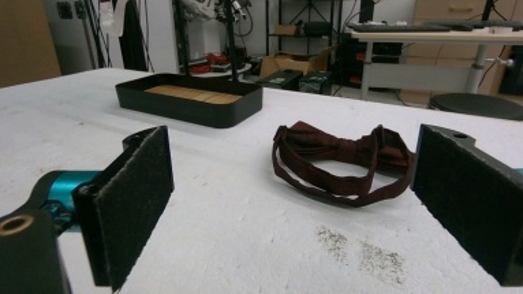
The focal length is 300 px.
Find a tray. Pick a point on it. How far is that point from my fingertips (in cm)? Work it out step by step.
Where the fingertips would meet: at (284, 146), depth ≈ 11.2 cm
Tray: at (205, 108), depth ≈ 34.5 cm
Ahead = object depth - fingertip depth = 34.5 - 11.2 = 23.3 cm
Right of the fingertips ≈ -7.3 cm
Down from the fingertips ≈ -3.0 cm
Distance = √(ahead² + right² + down²) = √(23.3² + (-7.3)² + (-3.0)²) = 24.6 cm
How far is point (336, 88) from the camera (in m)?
2.875
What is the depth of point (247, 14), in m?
3.223
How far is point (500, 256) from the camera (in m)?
0.067
